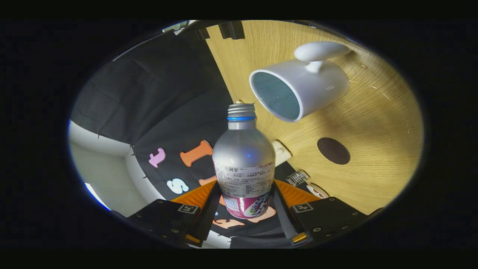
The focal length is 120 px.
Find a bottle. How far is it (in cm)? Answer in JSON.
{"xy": [243, 152], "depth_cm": 9.8}
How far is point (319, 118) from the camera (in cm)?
16.1
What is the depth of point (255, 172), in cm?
10.0
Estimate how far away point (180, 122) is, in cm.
70.5
